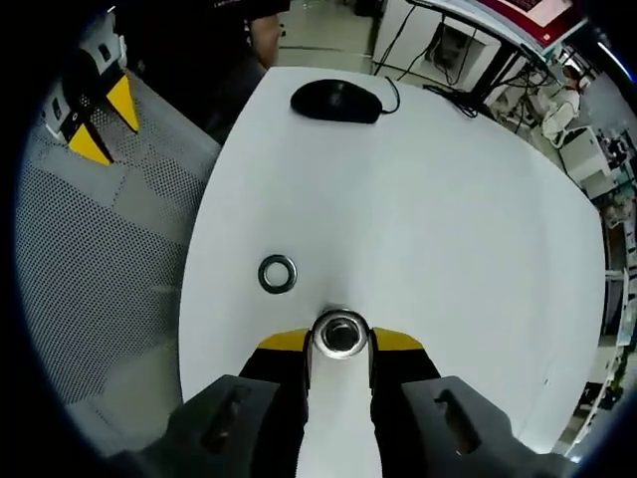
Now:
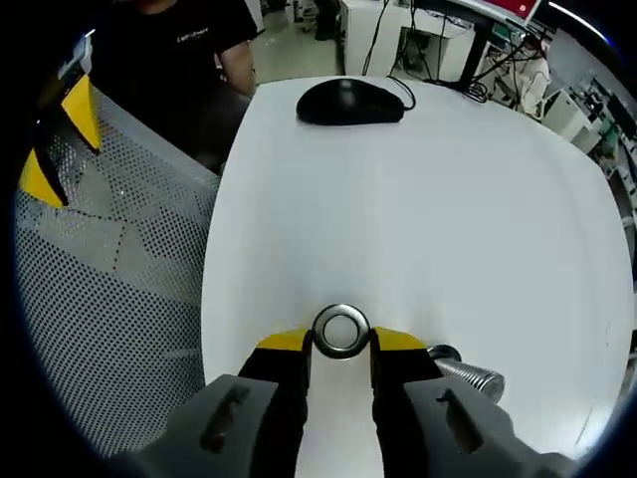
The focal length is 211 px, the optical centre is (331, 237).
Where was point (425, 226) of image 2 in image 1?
[364, 216]
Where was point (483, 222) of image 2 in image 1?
[422, 225]
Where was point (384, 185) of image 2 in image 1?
[341, 177]
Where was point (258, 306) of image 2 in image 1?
[228, 249]
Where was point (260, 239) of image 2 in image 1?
[239, 202]
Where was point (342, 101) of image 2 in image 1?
[330, 99]
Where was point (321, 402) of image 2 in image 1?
[256, 329]
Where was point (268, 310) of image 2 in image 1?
[234, 253]
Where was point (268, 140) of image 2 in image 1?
[263, 123]
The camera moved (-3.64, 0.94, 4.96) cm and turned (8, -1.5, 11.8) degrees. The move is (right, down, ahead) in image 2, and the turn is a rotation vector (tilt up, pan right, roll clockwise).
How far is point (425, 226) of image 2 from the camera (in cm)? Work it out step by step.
Same point in image 1: (364, 216)
Lens distortion: too large to triangulate
Estimated depth ≈ 14.8 cm
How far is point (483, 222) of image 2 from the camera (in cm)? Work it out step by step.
Same point in image 1: (422, 225)
Lens distortion: too large to triangulate
Estimated depth ≈ 14.8 cm
